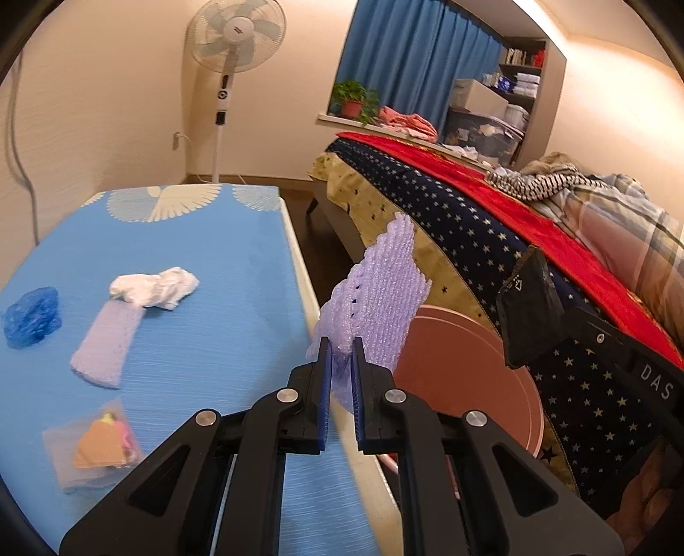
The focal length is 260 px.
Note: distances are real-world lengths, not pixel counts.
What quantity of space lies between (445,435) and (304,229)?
119.3 cm

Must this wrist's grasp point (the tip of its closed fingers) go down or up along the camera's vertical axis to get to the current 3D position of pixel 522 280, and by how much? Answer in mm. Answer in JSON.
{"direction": "up", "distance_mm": 34}

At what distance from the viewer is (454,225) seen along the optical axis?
399mm

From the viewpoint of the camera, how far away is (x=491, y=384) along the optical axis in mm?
308

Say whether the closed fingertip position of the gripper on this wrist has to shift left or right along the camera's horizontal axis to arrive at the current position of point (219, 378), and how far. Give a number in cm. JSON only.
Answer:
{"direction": "left", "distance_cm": 9.8}

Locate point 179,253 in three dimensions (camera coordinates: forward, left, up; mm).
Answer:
(302, 217, 35)

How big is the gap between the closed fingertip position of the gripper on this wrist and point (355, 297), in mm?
33

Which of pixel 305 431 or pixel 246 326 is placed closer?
pixel 305 431

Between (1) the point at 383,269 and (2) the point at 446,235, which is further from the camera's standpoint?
(2) the point at 446,235

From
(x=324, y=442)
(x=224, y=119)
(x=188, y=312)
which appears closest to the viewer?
(x=324, y=442)

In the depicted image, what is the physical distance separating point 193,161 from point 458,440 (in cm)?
162.8

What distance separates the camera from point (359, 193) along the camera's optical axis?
2.401ft

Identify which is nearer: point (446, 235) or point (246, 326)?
point (246, 326)

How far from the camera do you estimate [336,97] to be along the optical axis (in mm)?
1446

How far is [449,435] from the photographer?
0.06 meters

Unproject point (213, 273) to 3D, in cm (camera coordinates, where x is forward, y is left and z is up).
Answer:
(28.5, 15.1, 0.7)

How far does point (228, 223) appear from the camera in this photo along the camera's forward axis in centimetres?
38.5

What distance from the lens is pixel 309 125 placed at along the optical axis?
133.7cm

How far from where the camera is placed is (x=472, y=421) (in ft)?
0.20

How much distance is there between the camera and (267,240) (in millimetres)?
359

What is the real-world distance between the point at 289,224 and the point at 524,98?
107.57 inches

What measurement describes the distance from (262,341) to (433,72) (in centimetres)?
262.5

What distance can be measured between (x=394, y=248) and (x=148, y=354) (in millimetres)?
225

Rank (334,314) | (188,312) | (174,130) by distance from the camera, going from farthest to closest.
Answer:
(174,130) > (188,312) > (334,314)

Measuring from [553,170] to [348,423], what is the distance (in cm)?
101.2

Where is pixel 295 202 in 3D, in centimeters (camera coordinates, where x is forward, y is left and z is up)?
(140.3, 26.1, 42.9)

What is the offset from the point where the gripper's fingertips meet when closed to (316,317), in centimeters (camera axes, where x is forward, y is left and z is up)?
(13.7, 2.6, -0.4)
